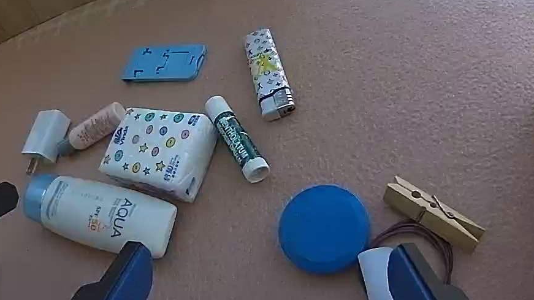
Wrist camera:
1. To sit in the horizontal centre of the image, should the clothespin move right or left?
Left
2. With the gripper fingers opening to 70 mm, is the tissue pack too wide to fit between them?
No
3. Relative position in the image: is the sunscreen bottle right or left of the clothespin?
Left
4. In comparison with the tissue pack, is the clothespin positioned left or right in the photo?
Right
5. Look at the blue lid: is the clothespin to its left or its right in the photo?
Right
